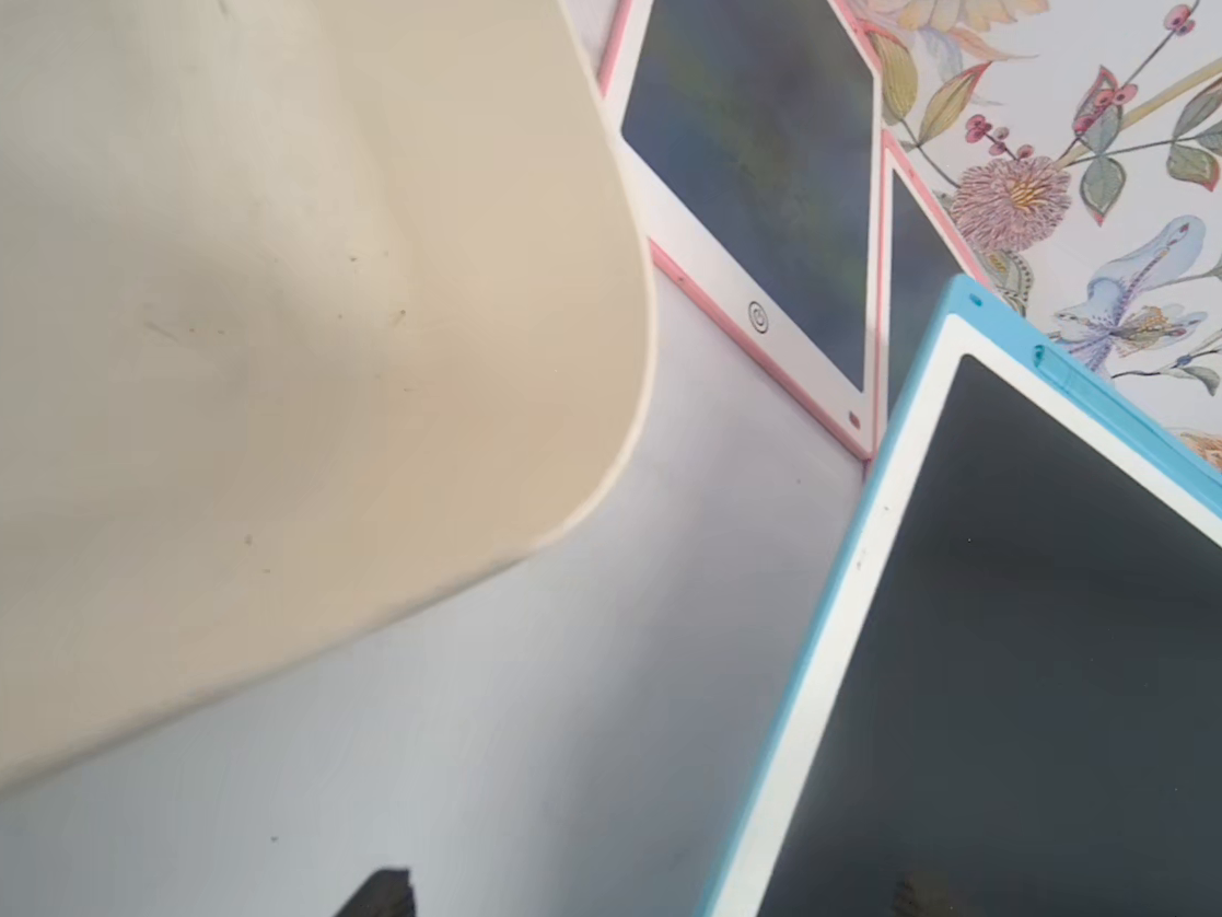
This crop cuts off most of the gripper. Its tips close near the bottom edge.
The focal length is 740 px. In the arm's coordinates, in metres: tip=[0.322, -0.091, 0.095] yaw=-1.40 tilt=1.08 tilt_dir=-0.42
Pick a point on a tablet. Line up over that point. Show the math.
Tablet: at (1080, 728)
Where the gripper would land: (361, 867)
Error right in the image: about 0.139 m
Error up in the image: about 0.028 m
Image right, in the arm's axes = (cos(yaw), sin(yaw)) = (cos(-1.40), sin(-1.40)) = (0.170, -0.985)
Image up, in the arm's axes = (-sin(yaw), cos(yaw)) = (0.985, 0.170)
Move = error right * image right + error up * image up = 0.139 * (0.170, -0.985) + 0.028 * (0.985, 0.170) = (0.051, -0.132) m
Goal = tip + move = (0.322, -0.091) + (0.051, -0.132) = (0.373, -0.223) m
Length of the move = sqrt(0.051^2 + (-0.132)^2) = 0.142 m
Lined up to begin with (within 0.02 m)? 0.142 >= 0.02, so no
